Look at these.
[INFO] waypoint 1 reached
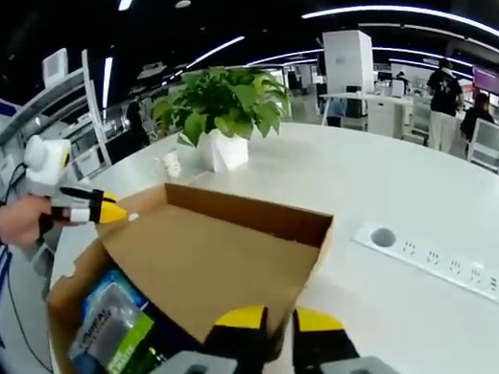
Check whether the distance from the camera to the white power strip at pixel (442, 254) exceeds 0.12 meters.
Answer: Yes
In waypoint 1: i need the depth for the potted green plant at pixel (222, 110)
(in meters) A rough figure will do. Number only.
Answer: 0.46
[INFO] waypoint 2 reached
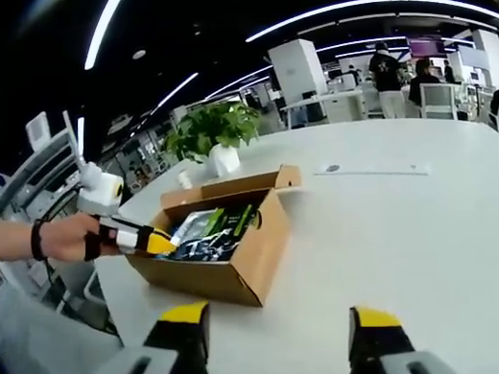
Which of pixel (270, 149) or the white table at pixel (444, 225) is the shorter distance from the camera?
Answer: white table at pixel (444, 225)
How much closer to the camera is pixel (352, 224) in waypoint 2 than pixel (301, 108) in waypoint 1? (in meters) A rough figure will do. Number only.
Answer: 4.70
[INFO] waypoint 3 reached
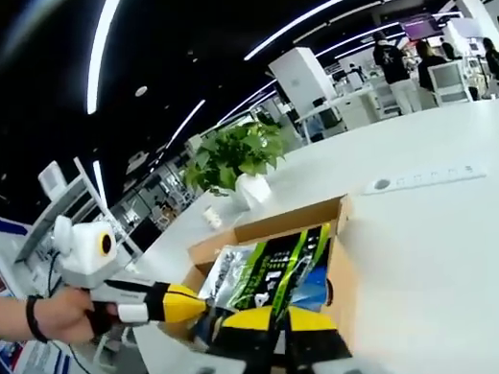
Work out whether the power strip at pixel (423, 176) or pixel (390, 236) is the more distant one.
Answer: power strip at pixel (423, 176)
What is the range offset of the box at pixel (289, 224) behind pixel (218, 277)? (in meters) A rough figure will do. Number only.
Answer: 0.20
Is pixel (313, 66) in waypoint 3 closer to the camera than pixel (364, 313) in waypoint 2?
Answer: No
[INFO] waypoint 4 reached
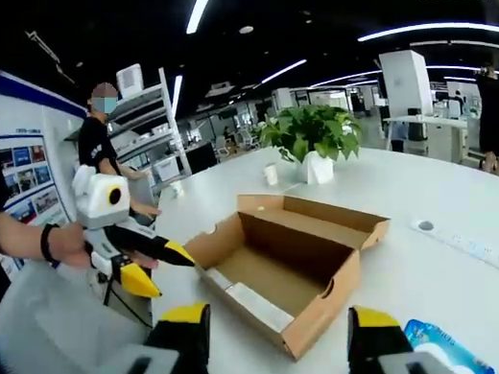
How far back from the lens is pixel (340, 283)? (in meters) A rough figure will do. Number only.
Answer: 0.21
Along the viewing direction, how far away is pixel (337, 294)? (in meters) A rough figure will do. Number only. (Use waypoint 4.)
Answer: 0.21
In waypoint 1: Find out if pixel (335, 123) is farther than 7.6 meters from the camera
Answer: No
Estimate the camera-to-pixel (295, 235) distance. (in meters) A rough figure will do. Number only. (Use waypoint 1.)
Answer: 0.20
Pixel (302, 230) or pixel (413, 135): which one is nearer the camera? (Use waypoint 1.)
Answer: pixel (302, 230)
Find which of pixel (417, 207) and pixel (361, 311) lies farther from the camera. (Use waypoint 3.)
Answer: pixel (417, 207)
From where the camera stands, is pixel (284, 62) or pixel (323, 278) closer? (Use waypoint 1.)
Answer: pixel (323, 278)
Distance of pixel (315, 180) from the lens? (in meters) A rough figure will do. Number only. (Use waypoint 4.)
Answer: 0.72
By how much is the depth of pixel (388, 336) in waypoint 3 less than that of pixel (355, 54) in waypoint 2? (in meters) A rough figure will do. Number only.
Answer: 4.66
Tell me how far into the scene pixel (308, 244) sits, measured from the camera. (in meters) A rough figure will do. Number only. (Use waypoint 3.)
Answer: 0.16
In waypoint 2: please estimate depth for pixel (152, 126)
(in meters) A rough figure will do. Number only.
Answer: 5.85
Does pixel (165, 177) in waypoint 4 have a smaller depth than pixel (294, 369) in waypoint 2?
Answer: No
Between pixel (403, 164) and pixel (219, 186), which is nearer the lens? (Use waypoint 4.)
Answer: pixel (403, 164)
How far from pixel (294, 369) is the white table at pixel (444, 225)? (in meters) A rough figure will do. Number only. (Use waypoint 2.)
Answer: 0.29
